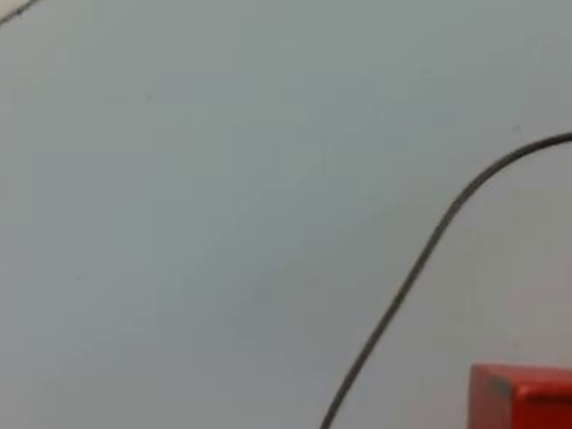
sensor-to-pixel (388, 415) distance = 6 inches
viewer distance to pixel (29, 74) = 7 inches
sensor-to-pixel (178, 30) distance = 7 inches
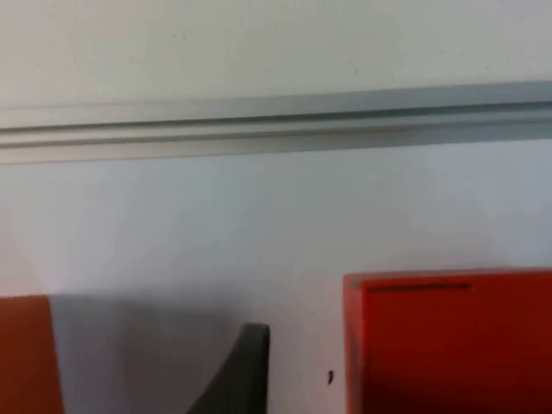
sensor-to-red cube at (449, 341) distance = 4 inches
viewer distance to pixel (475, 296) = 4 inches
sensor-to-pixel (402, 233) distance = 6 inches
